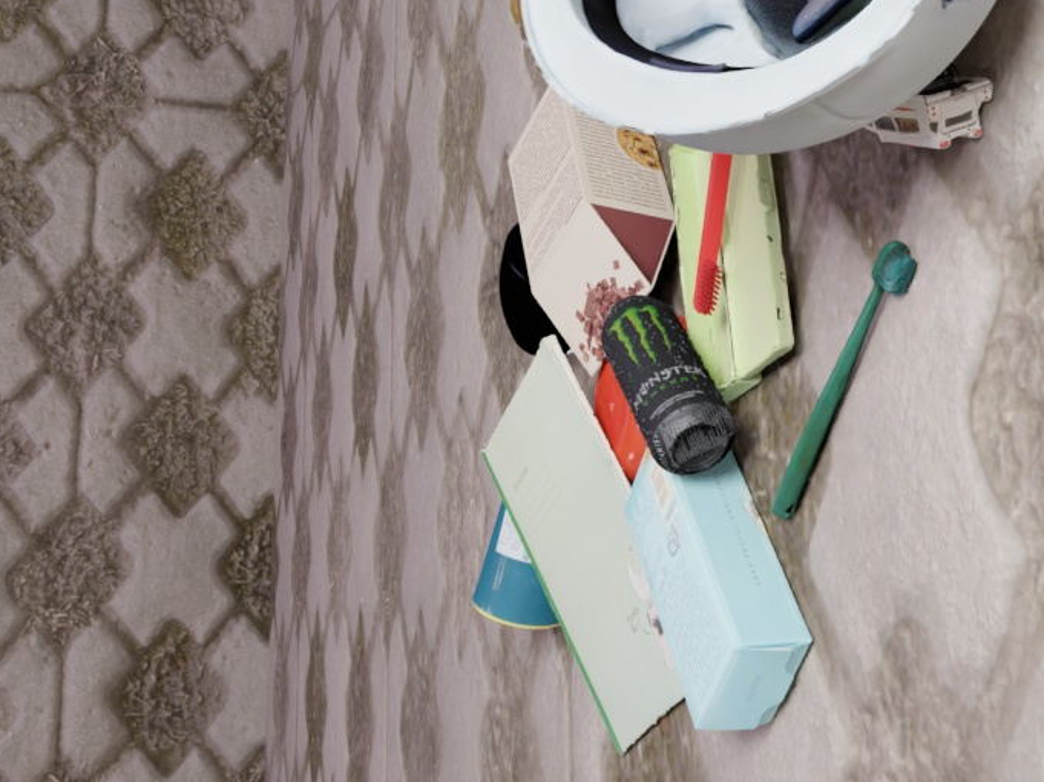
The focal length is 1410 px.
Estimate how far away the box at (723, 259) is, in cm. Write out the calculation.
Edge pixels: (701, 150), (732, 401)
Real size parallel to the image plane ~ 15.7 cm
Size in the image = sqrt((732 - 701)**2 + (401 - 150)**2) = 253 px
Depth = focal length * real size / size in the image = 1410 * 15.7 / 253 = 87.5 cm
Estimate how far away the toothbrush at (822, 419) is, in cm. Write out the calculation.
Edge pixels: (906, 243), (787, 519)
Real size parallel to the image plane ~ 16.0 cm
Size in the image = sqrt((906 - 787)**2 + (519 - 243)**2) = 301 px
Depth = focal length * real size / size in the image = 1410 * 16.0 / 301 = 75.0 cm
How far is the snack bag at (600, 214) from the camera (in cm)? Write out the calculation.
Edge pixels: (586, 116), (588, 371)
Real size parallel to the image plane ~ 18.2 cm
Size in the image = sqrt((588 - 586)**2 + (371 - 116)**2) = 255 px
Depth = focal length * real size / size in the image = 1410 * 18.2 / 255 = 100.6 cm
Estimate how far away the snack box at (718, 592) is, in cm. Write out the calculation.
Edge pixels: (648, 456), (745, 731)
Real size parallel to the image plane ~ 17.4 cm
Size in the image = sqrt((745 - 648)**2 + (731 - 456)**2) = 292 px
Depth = focal length * real size / size in the image = 1410 * 17.4 / 292 = 84.0 cm
